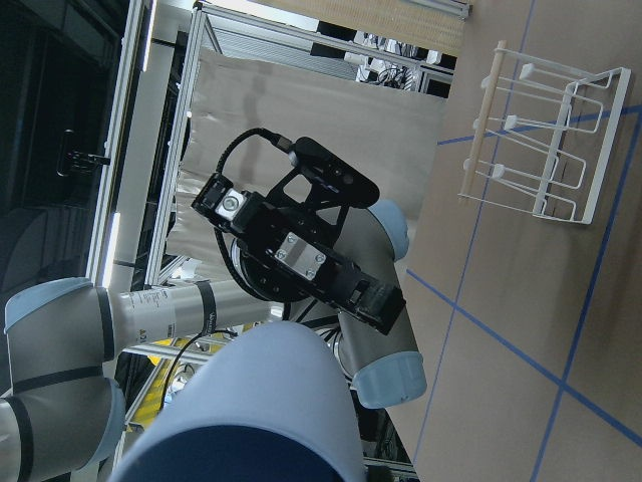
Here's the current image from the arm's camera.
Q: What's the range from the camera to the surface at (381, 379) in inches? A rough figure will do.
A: Approx. 19 in
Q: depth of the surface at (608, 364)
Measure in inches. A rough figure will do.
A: Approx. 23 in
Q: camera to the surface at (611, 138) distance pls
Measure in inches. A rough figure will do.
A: Approx. 26 in
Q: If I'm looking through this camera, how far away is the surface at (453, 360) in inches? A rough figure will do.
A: Approx. 40 in
